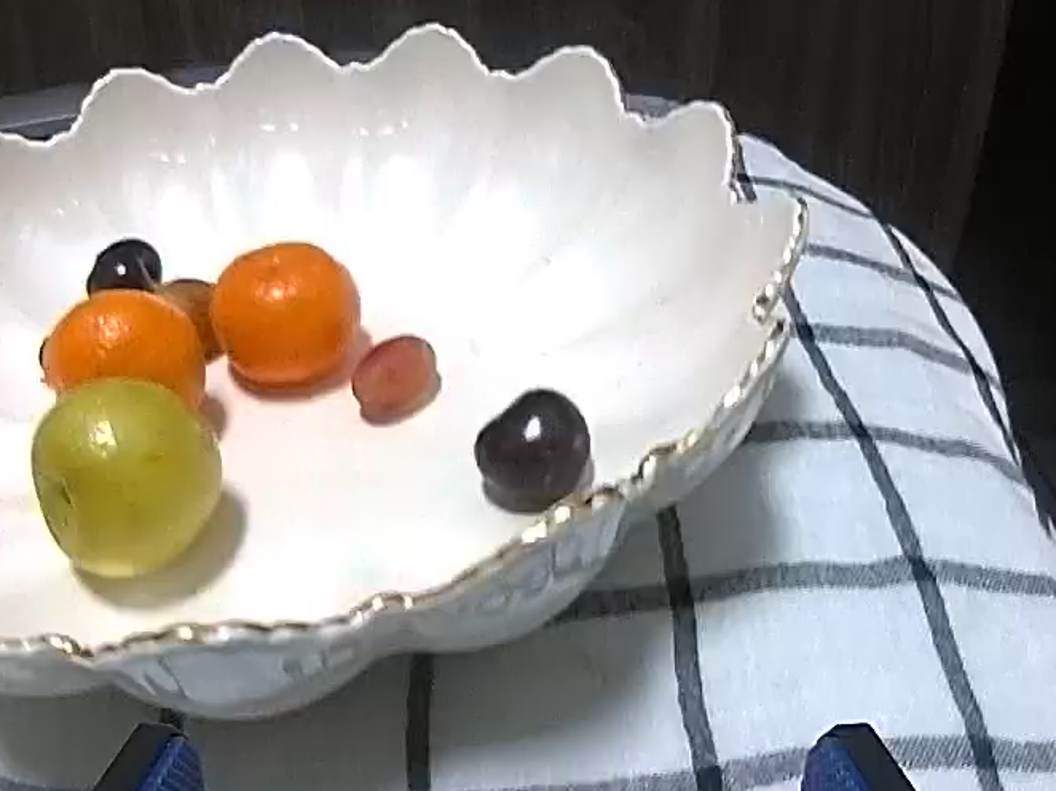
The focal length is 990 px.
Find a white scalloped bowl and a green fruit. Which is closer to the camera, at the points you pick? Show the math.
White scalloped bowl: pixel (573, 243), depth: about 31.7 cm
Green fruit: pixel (122, 458), depth: about 21.2 cm
Depths: 21.2 < 31.7
Answer: green fruit
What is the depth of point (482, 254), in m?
0.333
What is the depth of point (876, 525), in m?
0.243
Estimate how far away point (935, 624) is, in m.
0.218
